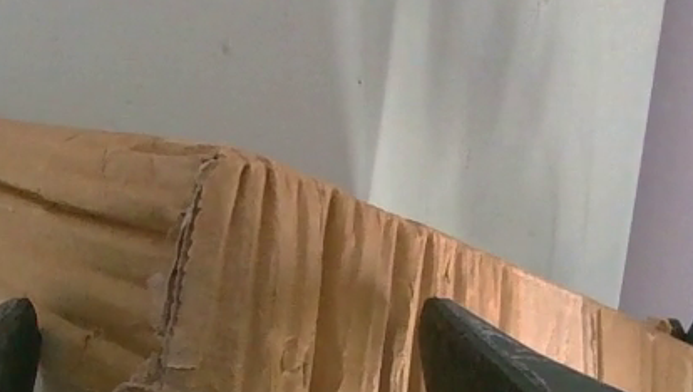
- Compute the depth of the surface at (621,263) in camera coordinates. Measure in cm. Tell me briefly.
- The distance between the lens and the surface at (621,263) is 80.1cm.
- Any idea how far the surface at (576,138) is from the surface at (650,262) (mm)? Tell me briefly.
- The distance separating the surface at (576,138) and the surface at (650,262) is roughly 249mm.
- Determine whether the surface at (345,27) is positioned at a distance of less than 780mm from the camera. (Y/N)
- Y
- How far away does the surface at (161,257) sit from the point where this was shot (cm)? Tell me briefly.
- The camera is separated from the surface at (161,257) by 12.3cm.
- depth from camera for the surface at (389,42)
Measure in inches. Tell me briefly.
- The camera is separated from the surface at (389,42) by 18.4in.
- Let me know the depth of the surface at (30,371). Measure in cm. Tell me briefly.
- Measured from the camera, the surface at (30,371) is 13.3cm away.
